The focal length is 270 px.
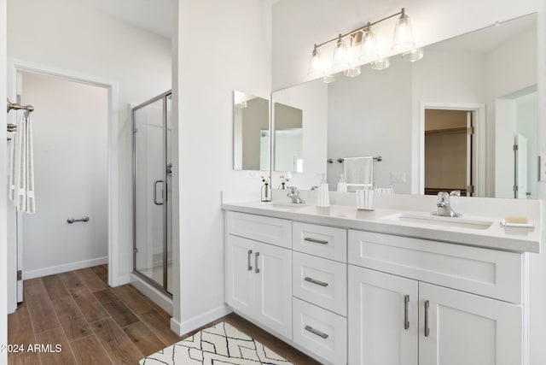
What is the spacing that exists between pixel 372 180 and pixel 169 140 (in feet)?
5.81

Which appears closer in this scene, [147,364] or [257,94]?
[147,364]

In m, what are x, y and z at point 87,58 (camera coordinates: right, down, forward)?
(-1.84, -1.23, 2.67)

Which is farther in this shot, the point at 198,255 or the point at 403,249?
the point at 198,255

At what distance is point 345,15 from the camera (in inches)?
80.7

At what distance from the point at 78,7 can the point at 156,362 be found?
320 cm

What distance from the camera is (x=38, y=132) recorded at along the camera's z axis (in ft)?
9.95

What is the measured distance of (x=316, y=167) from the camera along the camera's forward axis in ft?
7.59

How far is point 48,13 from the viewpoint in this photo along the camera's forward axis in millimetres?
2463

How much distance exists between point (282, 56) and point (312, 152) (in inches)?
37.7

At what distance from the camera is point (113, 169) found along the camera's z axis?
281 cm

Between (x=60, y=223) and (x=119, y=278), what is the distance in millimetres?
1096

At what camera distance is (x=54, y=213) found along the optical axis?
312 cm

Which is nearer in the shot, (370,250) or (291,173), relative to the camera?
(370,250)

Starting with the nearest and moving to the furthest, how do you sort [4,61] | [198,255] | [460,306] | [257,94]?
[4,61] → [460,306] → [198,255] → [257,94]

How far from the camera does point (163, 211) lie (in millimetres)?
2555

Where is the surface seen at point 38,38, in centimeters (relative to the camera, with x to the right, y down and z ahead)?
(-209, -128, 240)

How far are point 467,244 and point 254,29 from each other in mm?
2364

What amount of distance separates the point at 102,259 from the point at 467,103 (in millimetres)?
4049

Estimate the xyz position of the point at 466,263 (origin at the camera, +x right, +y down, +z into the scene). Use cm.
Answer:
(74, 31, 103)

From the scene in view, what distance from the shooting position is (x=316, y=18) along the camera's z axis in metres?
2.25

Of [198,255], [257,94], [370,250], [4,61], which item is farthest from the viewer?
[257,94]

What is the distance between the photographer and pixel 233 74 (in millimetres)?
2273
